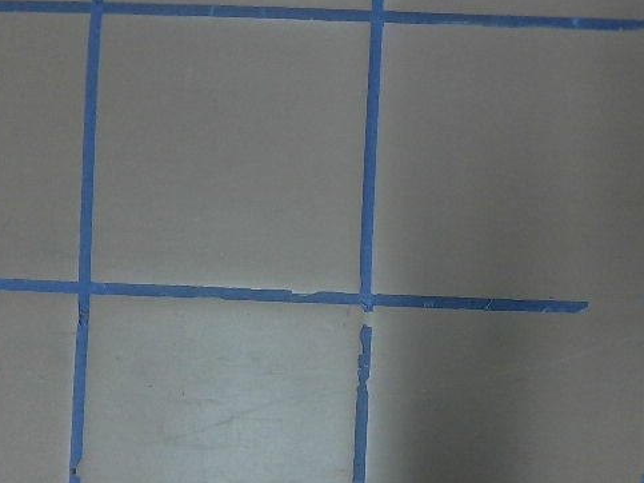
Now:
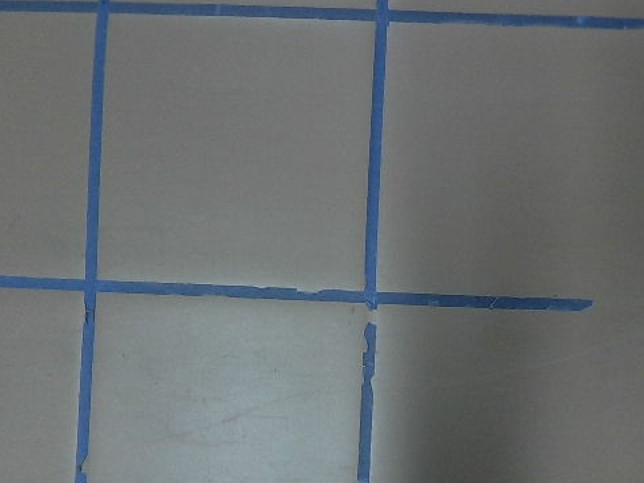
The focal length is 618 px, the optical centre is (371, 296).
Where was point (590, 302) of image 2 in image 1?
[585, 303]
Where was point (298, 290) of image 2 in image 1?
[293, 292]
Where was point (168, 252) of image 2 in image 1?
[162, 254]
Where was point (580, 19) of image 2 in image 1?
[576, 20]
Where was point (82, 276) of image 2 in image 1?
[75, 278]
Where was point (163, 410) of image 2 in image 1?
[157, 412]
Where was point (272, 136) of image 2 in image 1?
[267, 137]
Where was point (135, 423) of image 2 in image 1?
[129, 426]
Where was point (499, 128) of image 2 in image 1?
[494, 130]
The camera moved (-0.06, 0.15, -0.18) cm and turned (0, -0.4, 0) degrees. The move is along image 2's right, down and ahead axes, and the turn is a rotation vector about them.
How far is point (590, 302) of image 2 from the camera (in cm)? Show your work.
In image 1: (585, 303)
Lens distortion: small
Corrected for the turn = (585, 303) rotated by (0, 0.4, 0) degrees = (590, 303)
Parallax in y = 303 - 302 = 1 px, too small to triangulate
Depth by eye ≈ 51.8 cm
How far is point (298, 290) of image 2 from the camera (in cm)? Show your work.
In image 1: (293, 292)
Lens distortion: small
Corrected for the turn = (293, 292) rotated by (0, 0.4, 0) degrees = (297, 292)
Parallax in y = 292 - 290 = 2 px, too small to triangulate
Depth by eye ≈ 52.4 cm
